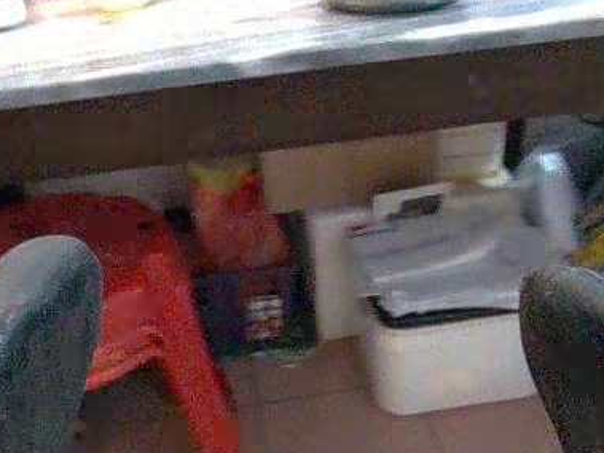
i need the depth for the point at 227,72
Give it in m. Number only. 0.508
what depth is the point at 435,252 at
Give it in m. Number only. 1.040
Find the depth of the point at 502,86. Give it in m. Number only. 0.570
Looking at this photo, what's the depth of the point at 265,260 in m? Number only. 1.204
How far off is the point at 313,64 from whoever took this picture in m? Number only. 0.517
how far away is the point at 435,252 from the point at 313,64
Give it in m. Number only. 0.587
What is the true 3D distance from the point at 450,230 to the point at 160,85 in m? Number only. 0.692
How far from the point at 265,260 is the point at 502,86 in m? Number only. 0.704
